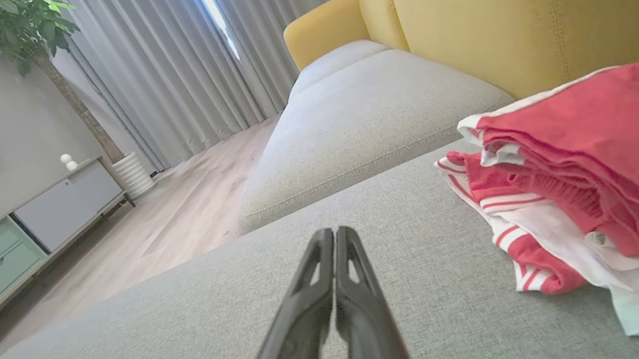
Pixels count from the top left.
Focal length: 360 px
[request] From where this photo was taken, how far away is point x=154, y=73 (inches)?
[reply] 143.3in.
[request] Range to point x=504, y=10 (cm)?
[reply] 57.2cm.
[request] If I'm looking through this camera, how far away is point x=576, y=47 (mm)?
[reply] 494mm.
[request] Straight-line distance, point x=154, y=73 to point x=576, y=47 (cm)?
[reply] 382.0cm.
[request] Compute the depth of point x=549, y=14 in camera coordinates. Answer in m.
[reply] 0.494m.
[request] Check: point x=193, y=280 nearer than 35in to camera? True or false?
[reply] True.
